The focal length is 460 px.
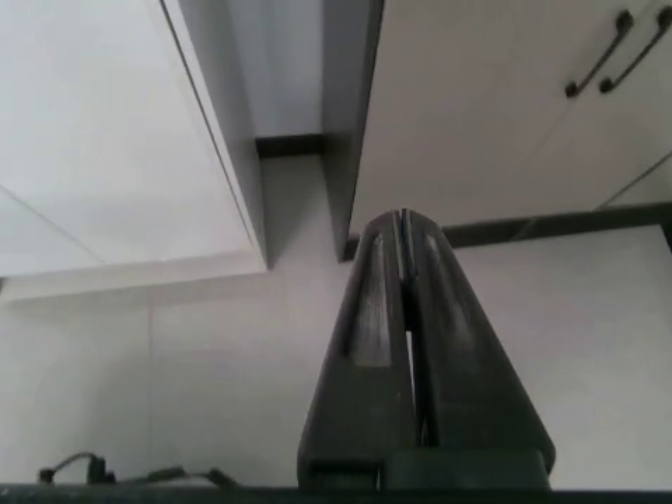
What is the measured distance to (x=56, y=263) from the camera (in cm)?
86.5

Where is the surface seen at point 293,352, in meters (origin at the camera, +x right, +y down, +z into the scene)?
(-0.094, 0.224, 1.040)

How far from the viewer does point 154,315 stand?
3.407 feet

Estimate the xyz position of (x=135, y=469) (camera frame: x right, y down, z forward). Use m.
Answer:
(-0.408, 0.445, 0.964)

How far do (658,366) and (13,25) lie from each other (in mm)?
1387

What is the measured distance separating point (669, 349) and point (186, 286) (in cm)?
121.2

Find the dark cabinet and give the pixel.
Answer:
[511, 97]

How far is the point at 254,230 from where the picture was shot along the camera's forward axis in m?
0.848

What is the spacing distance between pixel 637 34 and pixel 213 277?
2.963 feet

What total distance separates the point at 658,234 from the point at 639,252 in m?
0.087

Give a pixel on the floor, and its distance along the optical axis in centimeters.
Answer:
[175, 378], 101.0 centimeters

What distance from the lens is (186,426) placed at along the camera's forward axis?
99.0cm

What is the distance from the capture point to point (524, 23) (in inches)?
18.77

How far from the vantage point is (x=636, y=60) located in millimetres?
558

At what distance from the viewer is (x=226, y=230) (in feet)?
2.714

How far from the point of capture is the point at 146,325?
1032mm

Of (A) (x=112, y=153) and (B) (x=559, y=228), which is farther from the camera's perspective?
(B) (x=559, y=228)

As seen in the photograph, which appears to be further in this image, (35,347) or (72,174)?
(35,347)
